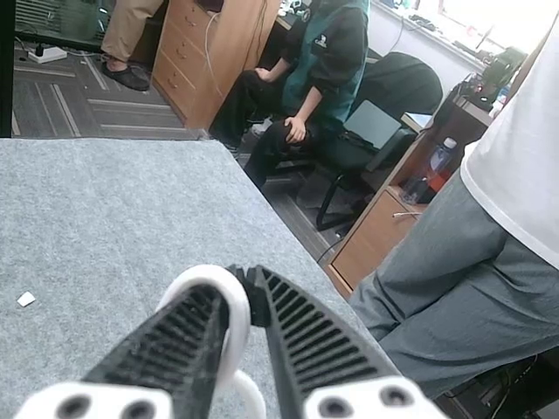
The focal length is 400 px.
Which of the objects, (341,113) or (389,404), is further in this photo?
(341,113)

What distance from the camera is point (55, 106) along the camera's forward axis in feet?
5.637

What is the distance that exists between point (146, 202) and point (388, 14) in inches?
69.29

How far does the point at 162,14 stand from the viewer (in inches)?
82.96

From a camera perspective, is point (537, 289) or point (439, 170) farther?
point (439, 170)

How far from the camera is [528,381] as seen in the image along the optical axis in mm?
1336

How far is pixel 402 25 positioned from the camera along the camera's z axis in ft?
6.125

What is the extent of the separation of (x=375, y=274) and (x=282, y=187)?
972 millimetres

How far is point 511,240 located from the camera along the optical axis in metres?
0.710

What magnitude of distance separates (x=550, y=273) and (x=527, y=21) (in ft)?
4.206

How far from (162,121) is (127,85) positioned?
0.324 metres

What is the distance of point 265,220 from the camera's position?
684 millimetres

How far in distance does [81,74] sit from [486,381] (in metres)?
2.210

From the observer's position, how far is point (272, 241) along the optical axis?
25.62 inches

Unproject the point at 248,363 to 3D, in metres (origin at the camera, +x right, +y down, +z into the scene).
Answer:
(-0.031, 0.191, 0.474)

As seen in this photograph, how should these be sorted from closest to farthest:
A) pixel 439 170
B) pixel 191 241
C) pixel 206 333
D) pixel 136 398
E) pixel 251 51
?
pixel 136 398 → pixel 206 333 → pixel 191 241 → pixel 439 170 → pixel 251 51

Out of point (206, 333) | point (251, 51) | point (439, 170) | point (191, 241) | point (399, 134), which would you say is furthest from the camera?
point (251, 51)

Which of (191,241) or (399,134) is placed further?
(399,134)

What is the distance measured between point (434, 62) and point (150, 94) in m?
1.404

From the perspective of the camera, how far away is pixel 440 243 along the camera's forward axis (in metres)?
0.807

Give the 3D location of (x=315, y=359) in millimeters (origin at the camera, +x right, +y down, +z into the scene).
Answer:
(9, 36, 91)

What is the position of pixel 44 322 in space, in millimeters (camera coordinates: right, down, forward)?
(-240, 125, 417)

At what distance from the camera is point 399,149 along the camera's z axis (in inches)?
59.79
